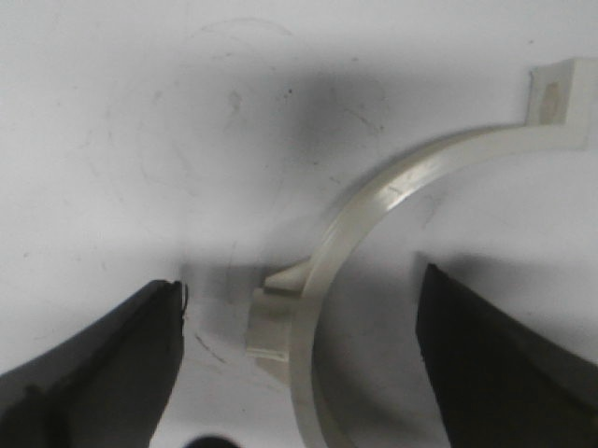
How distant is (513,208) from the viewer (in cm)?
12.8

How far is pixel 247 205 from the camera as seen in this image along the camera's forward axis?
0.131 metres

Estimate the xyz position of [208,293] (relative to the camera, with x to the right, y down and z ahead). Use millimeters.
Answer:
(-27, 27, 135)

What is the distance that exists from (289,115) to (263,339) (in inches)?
2.41

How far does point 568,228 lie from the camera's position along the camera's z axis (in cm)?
12.8

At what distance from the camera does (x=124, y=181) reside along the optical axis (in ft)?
0.433

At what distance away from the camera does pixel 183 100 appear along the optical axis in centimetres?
12.8

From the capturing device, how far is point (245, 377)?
0.138m

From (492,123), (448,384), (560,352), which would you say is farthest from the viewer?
(492,123)

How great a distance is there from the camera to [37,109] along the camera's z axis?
13.1 cm

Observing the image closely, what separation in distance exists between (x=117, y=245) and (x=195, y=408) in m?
0.054

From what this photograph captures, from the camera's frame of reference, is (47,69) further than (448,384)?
Yes

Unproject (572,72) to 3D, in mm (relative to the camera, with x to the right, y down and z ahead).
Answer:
(65, -31, 110)

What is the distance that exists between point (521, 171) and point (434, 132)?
1.03 inches

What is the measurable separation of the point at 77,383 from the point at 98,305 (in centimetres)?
7.2

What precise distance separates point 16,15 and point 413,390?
0.510 feet

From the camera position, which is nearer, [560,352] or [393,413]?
[560,352]

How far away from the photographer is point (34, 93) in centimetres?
13.0

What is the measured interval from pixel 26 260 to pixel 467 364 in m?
0.123

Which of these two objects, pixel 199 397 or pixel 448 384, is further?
pixel 199 397

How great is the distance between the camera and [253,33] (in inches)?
4.94

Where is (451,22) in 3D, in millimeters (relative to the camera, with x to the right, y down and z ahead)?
(40, -48, 123)

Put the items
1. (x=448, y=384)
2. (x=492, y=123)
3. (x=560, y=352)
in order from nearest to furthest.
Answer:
(x=560, y=352), (x=448, y=384), (x=492, y=123)
